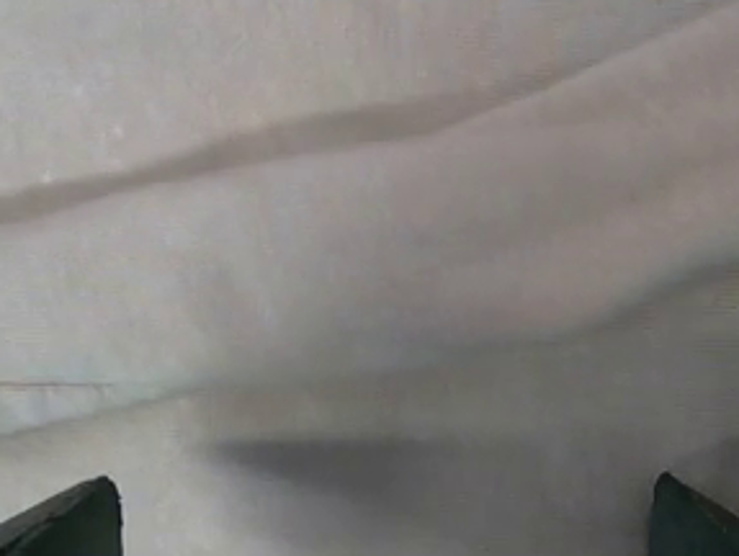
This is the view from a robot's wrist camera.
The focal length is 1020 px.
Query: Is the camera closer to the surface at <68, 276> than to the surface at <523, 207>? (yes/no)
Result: no
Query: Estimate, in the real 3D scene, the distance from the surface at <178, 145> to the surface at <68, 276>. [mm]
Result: approximately 30 millimetres
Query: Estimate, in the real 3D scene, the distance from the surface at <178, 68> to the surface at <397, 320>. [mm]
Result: approximately 49 millimetres
